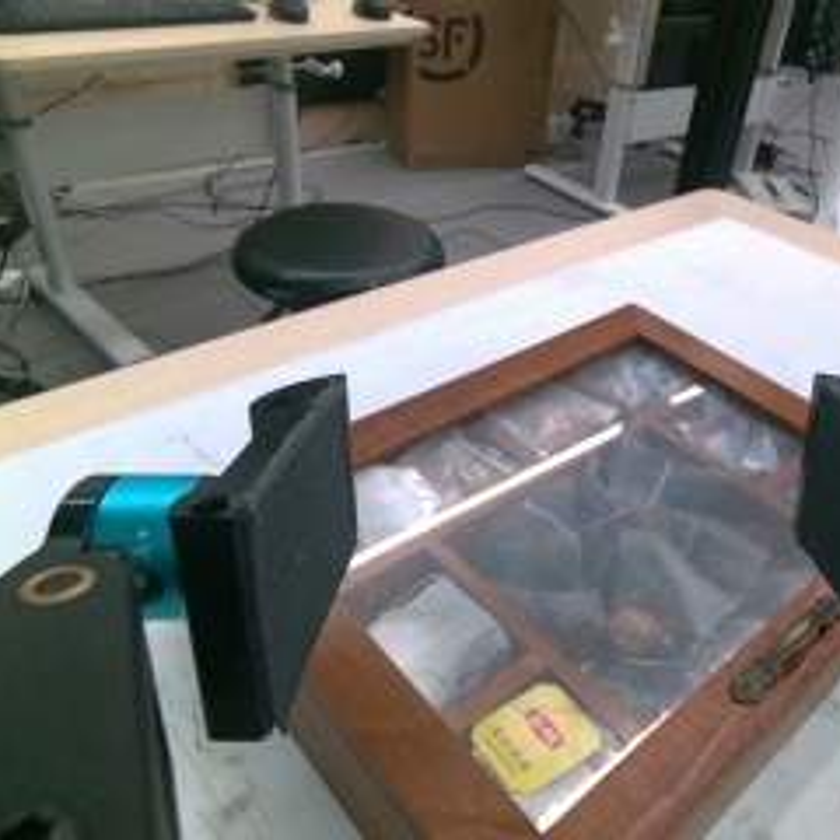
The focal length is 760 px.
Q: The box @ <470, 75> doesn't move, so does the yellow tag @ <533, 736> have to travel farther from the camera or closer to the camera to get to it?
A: farther
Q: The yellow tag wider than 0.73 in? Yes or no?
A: yes
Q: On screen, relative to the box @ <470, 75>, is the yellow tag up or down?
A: down
